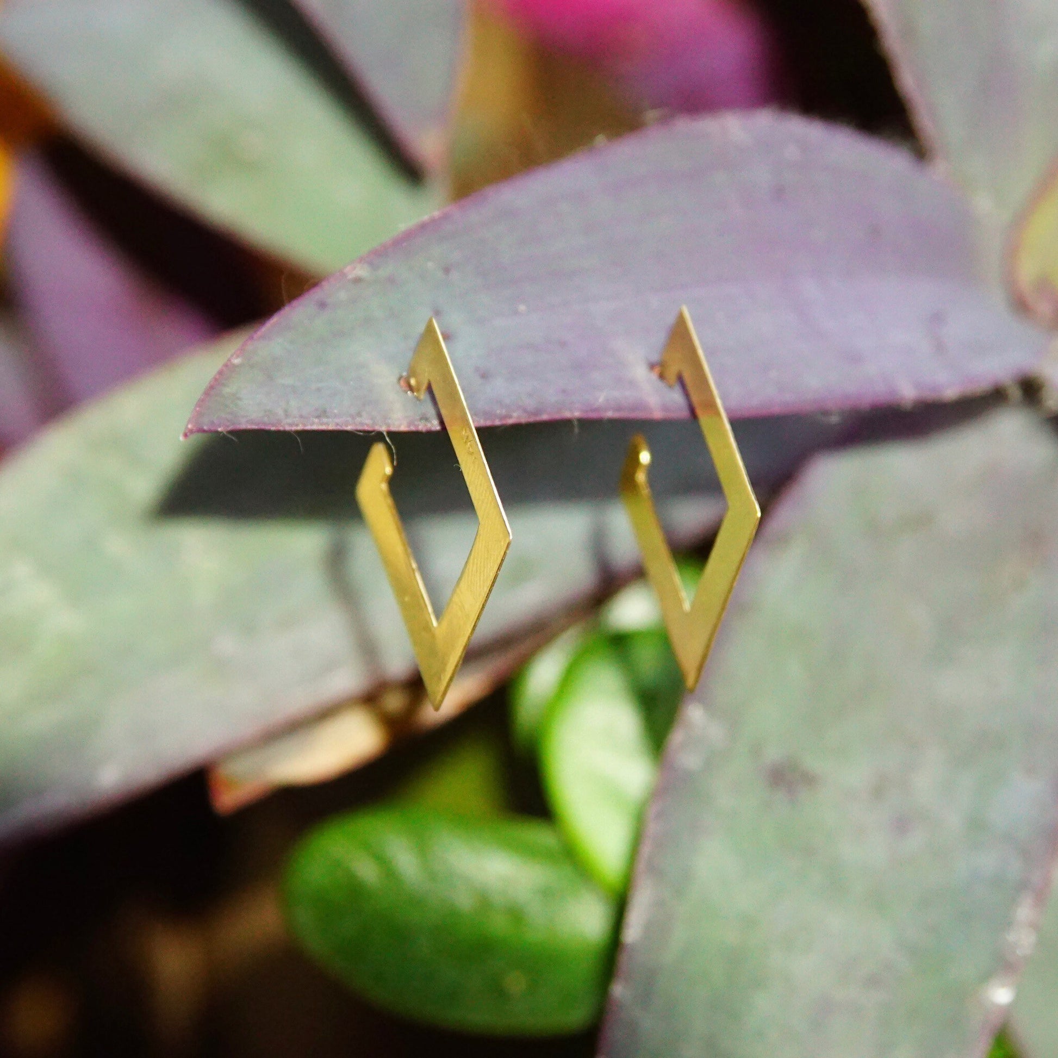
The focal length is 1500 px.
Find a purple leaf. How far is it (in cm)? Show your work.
Pixel: (620, 272)
Edge pixels: (214, 380), (969, 253)
Size in pixels = √((969 − 214)² + (380 − 253)²) = 766 px
Actual size ≈ 7.3 cm
Distance = focal length × actual size ÷ size in pixels = 1500 × 7.3 ÷ 766 = 14.3 cm
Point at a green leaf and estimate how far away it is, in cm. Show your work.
Pixel: (454, 920)
Edge pixels: (289, 870), (607, 965)
Size in pixels = √((607 − 289)² + (965 − 870)²) = 332 px
Actual size ≈ 4.0 cm
Distance = focal length × actual size ÷ size in pixels = 1500 × 4.0 ÷ 332 = 18.1 cm
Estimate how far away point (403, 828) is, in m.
0.18
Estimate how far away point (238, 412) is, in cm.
11.7
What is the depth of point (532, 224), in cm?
13.7
